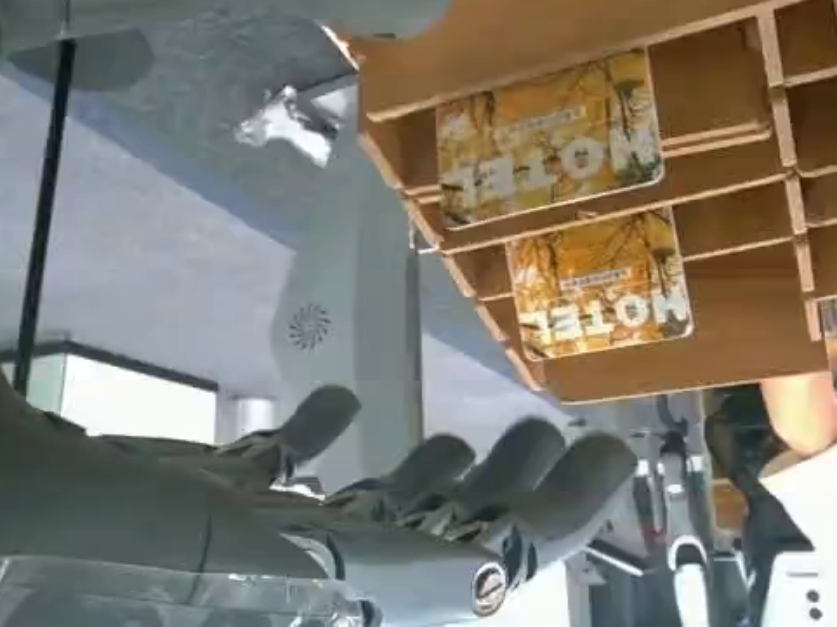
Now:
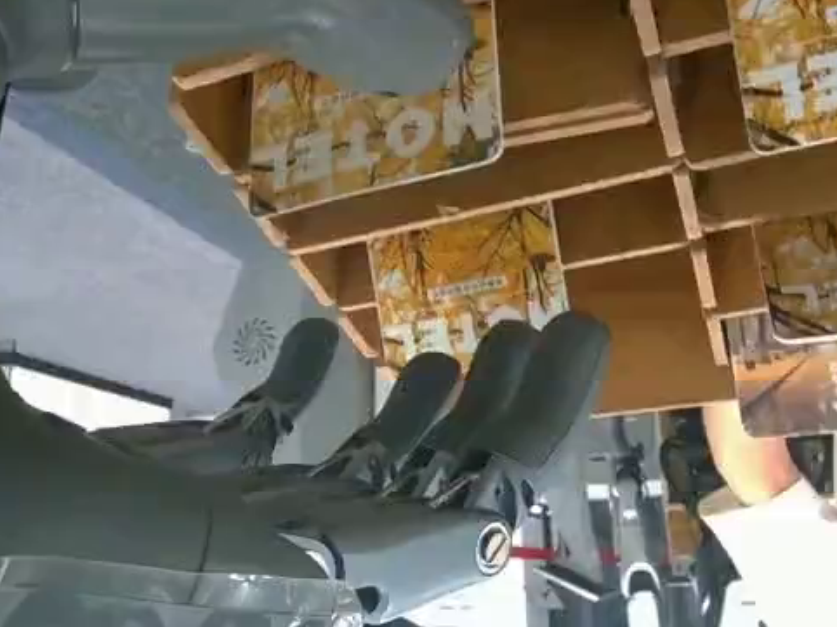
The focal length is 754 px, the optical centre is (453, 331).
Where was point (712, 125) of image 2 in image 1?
[818, 139]
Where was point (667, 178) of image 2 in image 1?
[780, 184]
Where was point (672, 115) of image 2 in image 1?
[789, 133]
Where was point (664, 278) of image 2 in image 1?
[769, 268]
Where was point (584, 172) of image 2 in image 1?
[706, 181]
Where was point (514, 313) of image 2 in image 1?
[638, 300]
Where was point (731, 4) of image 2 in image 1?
out of view
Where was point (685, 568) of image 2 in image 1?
[727, 544]
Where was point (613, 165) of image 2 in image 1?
[733, 175]
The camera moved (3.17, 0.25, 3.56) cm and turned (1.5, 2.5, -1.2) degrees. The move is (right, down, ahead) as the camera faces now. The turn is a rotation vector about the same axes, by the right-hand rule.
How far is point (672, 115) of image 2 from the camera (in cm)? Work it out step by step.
In image 1: (789, 133)
Lens distortion: small
Without the rotation = (789, 133) rotated by (-1.5, -2.5, 1.2) degrees = (752, 164)
Parallax in x = 752 - 672 = 80 px
Pixels from centre = 752 - 453 = 299 px
Depth = (focal length * move right - pixels from centre * move ahead) / parallax = (754 * 3.17 - 299 * 3.56) / 80 = (2390.18 - 1064.44) / 80 = 1325.74 / 80 = 16.6 cm
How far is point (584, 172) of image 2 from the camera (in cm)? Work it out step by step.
In image 1: (706, 181)
Lens distortion: small
Without the rotation = (706, 181) rotated by (-1.5, -2.5, 1.2) degrees = (672, 208)
Parallax in x = 672 - 584 = 88 px
Pixels from centre = 672 - 453 = 219 px
Depth = (focal length * move right - pixels from centre * move ahead) / parallax = (754 * 3.17 - 219 * 3.56) / 88 = (2390.18 - 779.64) / 88 = 1610.54 / 88 = 18.3 cm
